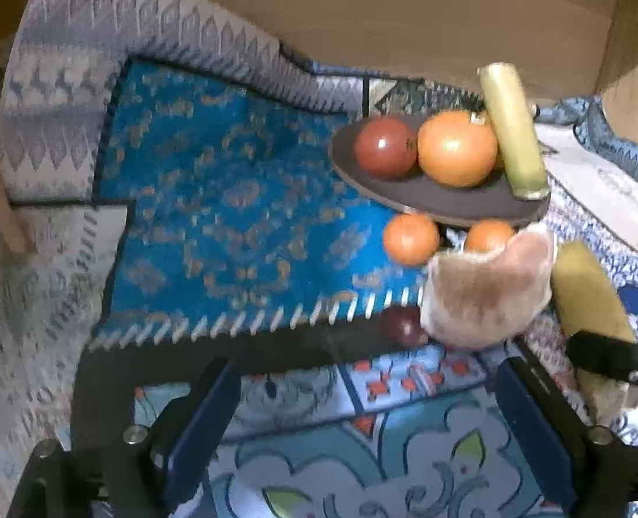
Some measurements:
[request] What's the camera depth reading for pixel 577,283?
[reply] 16.0 cm.
[request] So how far away from us is pixel 447,308 in this picture?
[reply] 14.2 cm.
[request] How far off is pixel 626,358 from whoever took this picture?
[reply] 10.3 cm.
[request] is the camera less than 19 cm away from pixel 518,34
[reply] No.
